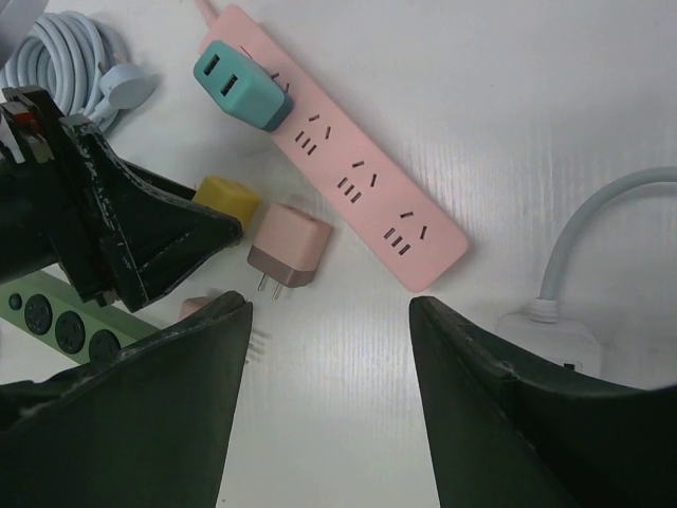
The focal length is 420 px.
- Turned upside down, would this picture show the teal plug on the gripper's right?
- yes
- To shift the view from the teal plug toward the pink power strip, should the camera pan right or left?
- right
